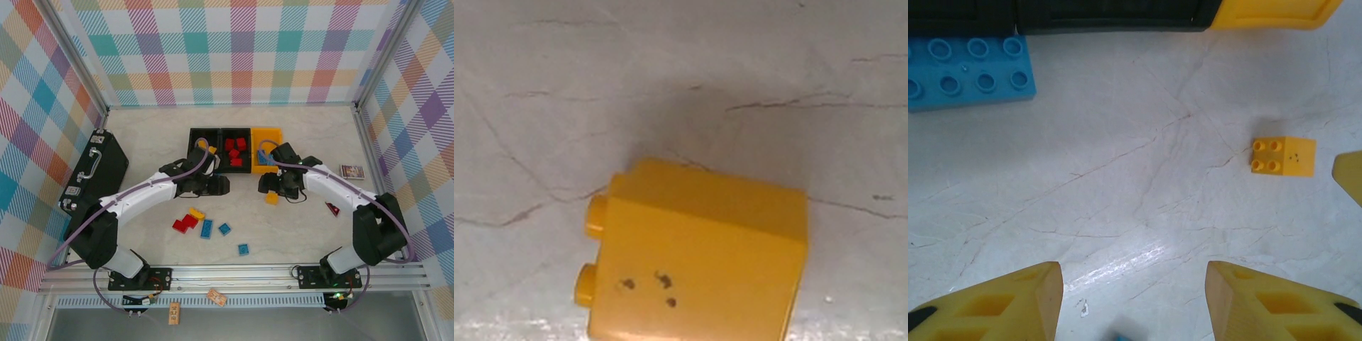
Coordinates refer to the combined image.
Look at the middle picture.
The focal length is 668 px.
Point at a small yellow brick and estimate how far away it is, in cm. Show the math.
Pixel: (700, 269)
Edges: (599, 246), (796, 292)
Size in pixels = sqrt((796 - 599)^2 + (292 - 246)^2) = 202 px
Real size ≈ 3.8 cm
Distance = focal length * real size / size in pixels = 668 * 3.8 / 202 = 12.6 cm
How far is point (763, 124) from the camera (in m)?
0.148
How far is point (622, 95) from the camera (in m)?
0.155
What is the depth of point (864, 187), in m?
0.146
